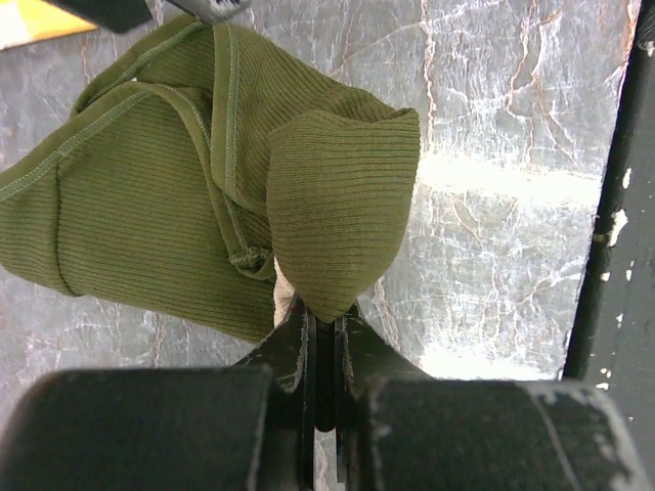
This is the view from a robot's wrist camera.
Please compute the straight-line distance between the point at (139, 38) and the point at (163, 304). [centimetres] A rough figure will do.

11 centimetres

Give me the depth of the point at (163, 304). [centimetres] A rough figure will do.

15 centimetres

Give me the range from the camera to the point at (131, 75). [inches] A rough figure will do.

6 inches

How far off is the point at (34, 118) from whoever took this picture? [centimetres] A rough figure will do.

17 centimetres

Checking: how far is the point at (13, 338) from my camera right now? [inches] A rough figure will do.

7 inches

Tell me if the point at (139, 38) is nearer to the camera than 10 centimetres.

No

